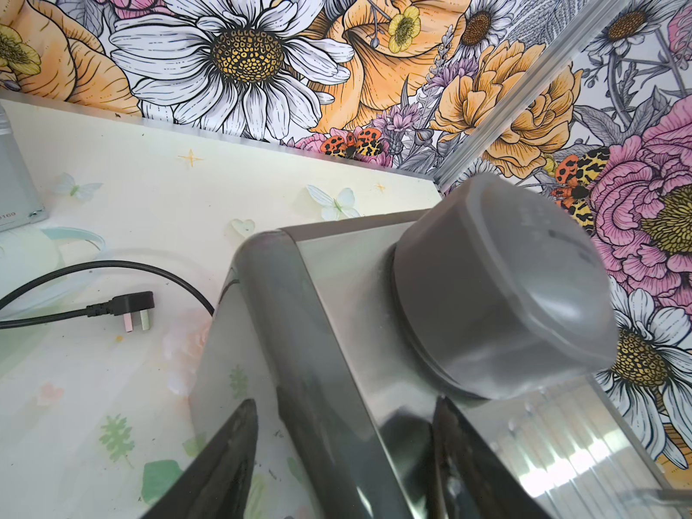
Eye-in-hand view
closer to camera (the surface at x=678, y=375 vs the surface at x=95, y=487) - The surface at x=95, y=487.
the surface at x=682, y=165 ↔ the surface at x=415, y=37 distance - 47.4 cm.
distance from camera to the surface at x=629, y=238 - 51.2 cm.
distance camera to the surface at x=682, y=165 - 45.8 cm.
shallower of the surface at x=415, y=37 and the surface at x=522, y=413 - The surface at x=522, y=413.
true distance the surface at x=95, y=487 to the surface at x=629, y=238 - 78.6 cm.
the surface at x=687, y=304 depth from viewpoint - 45.6 cm.
